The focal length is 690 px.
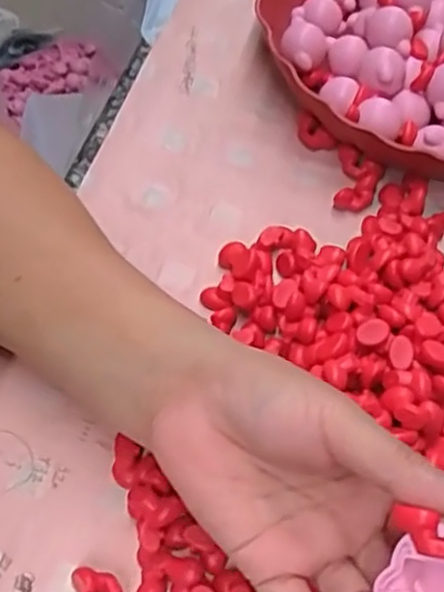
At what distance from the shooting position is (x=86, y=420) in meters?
0.349

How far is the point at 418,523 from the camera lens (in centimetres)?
21.3

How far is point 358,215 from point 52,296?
192 mm

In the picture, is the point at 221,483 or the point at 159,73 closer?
the point at 221,483

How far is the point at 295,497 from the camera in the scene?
0.860ft

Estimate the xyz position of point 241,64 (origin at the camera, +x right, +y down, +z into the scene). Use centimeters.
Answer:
(1.4, -15.2, 46.1)

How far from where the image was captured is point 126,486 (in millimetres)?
329

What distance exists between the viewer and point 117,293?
30.3 centimetres

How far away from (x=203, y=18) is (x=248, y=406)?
32.2 cm

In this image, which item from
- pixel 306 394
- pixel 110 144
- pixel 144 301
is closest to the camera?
pixel 306 394

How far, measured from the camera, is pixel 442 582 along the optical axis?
21.2 cm

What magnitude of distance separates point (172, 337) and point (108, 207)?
0.158 metres

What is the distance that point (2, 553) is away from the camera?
0.318m

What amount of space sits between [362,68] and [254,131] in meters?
0.077

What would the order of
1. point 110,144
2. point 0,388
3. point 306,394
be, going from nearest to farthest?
point 306,394 → point 0,388 → point 110,144

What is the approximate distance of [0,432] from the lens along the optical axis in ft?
1.132

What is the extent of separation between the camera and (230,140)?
0.434 m

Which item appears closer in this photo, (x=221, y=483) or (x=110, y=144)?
(x=221, y=483)

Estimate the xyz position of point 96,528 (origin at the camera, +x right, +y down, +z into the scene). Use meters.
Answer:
(-0.057, 0.109, 0.324)

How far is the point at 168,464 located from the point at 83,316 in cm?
7.7

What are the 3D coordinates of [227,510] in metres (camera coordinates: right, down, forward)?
(0.003, 0.081, 0.255)
